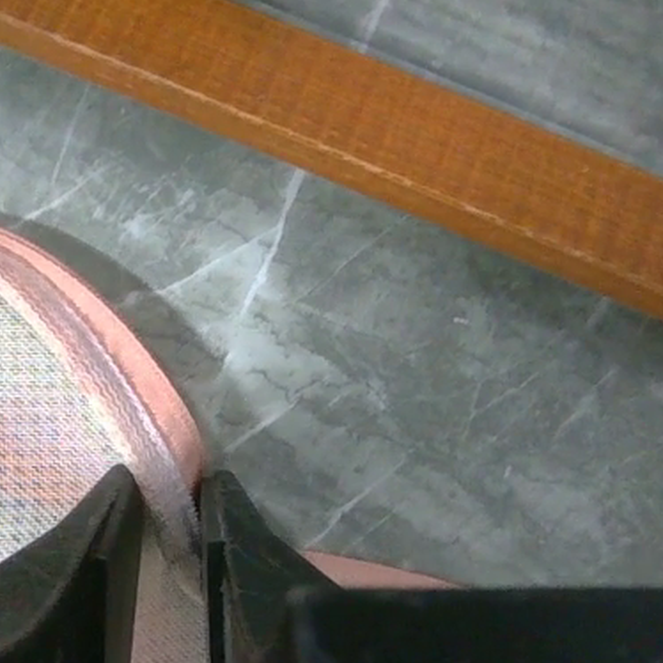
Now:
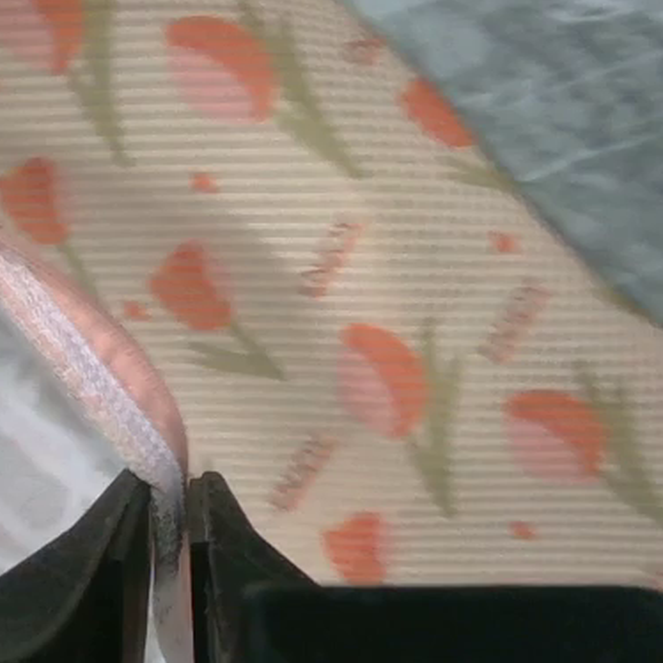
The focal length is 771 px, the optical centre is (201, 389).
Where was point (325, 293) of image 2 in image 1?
out of view
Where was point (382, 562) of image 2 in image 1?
out of view
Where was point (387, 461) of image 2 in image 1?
out of view
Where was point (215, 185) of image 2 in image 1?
out of view
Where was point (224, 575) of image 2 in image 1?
on the gripper
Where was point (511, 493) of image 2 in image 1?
out of view
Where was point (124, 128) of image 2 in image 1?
out of view
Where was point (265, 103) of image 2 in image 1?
out of view
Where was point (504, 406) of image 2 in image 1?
out of view
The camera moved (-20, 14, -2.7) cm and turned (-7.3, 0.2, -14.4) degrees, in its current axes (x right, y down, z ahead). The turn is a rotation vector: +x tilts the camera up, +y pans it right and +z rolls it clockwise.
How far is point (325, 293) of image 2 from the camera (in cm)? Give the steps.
In image 1: out of view, so can't triangulate
Depth by eye ≈ 19.1 cm
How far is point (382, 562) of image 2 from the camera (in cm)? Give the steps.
In image 1: out of view, so can't triangulate
Depth by eye ≈ 19.9 cm
